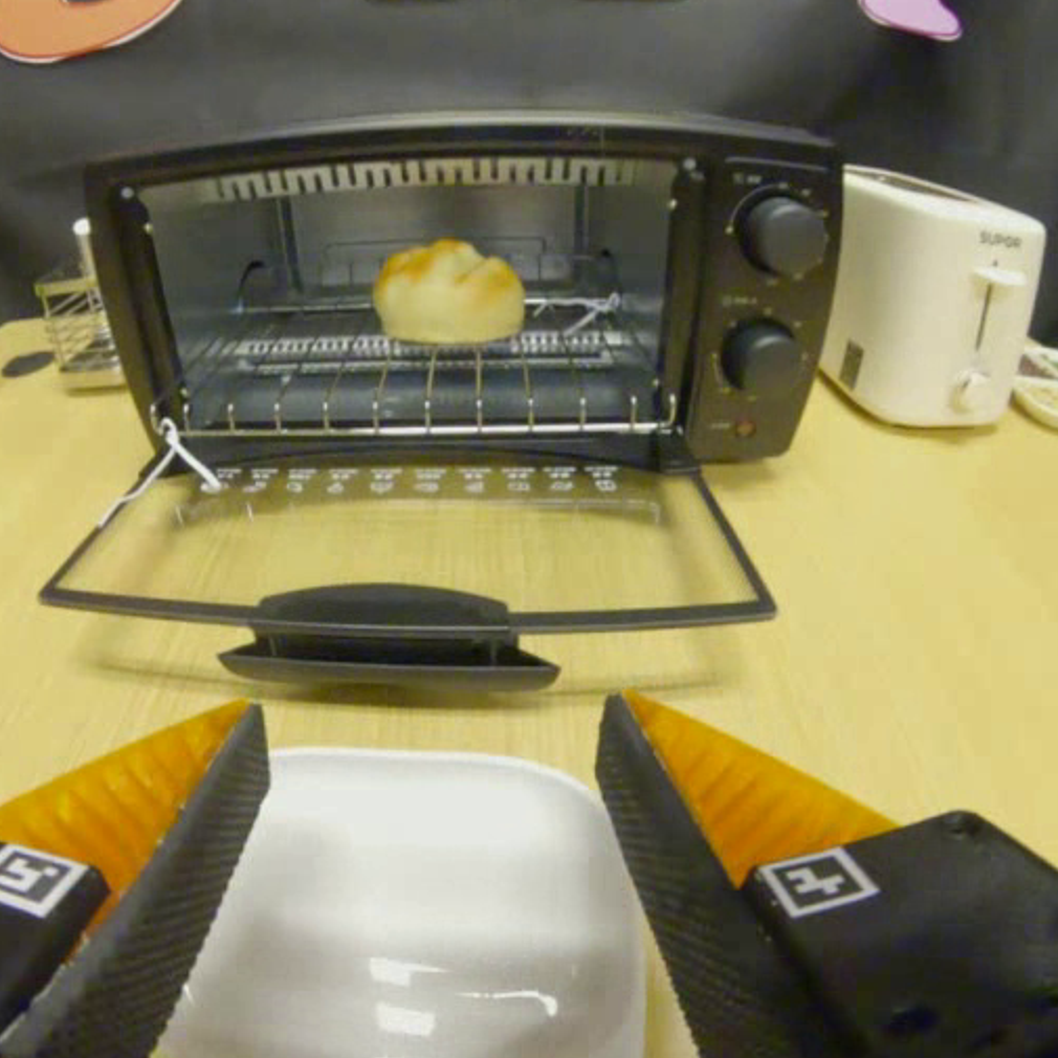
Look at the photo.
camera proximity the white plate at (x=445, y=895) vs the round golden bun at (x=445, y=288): The white plate
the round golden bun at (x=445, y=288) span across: 73 mm
